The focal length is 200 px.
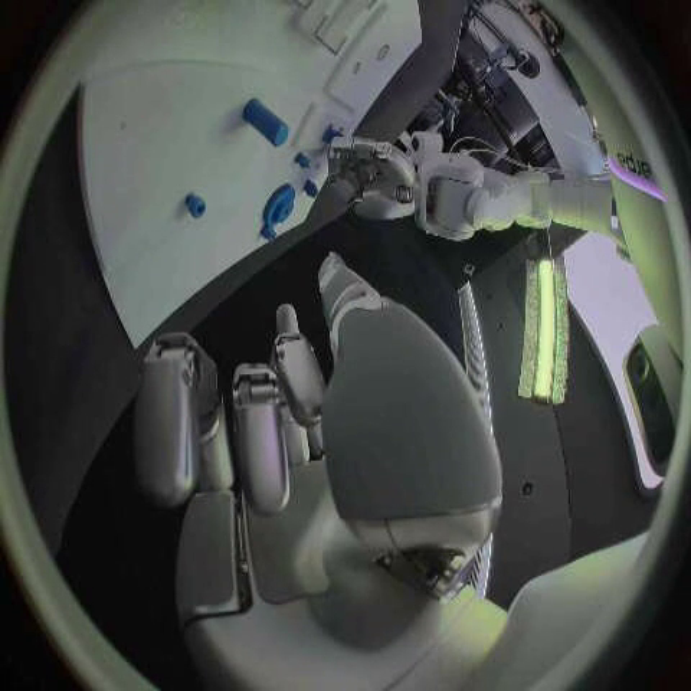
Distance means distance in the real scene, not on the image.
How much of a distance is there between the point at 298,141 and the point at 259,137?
0.077 m

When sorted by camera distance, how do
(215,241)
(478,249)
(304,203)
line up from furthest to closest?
(478,249) > (304,203) > (215,241)

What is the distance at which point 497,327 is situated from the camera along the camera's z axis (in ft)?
5.396

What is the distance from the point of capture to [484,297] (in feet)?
6.458

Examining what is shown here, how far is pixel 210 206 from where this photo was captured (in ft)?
0.471

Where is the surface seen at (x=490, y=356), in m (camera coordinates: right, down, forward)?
(1.491, 0.088, 1.592)

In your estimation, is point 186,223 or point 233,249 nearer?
point 186,223

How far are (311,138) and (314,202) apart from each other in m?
0.218

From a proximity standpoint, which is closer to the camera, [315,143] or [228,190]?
[228,190]

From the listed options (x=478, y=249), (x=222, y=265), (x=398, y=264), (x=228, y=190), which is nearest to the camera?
(x=228, y=190)

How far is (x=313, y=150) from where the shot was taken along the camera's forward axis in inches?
8.93

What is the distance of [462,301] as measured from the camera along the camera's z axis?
2.294 metres

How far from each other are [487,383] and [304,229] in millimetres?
1865

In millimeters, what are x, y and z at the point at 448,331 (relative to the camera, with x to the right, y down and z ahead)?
(1126, -110, 1834)

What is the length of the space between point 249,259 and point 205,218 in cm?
19.6

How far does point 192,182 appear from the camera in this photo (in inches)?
3.98

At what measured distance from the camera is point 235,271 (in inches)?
12.33

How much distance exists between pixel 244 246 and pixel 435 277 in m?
2.278

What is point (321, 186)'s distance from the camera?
1.211 feet

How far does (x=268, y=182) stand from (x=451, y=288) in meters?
2.678

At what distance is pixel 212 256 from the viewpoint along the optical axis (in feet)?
0.691

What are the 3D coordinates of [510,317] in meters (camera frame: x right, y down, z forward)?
(1.754, -0.229, 1.540)

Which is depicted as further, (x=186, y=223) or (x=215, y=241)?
(x=215, y=241)
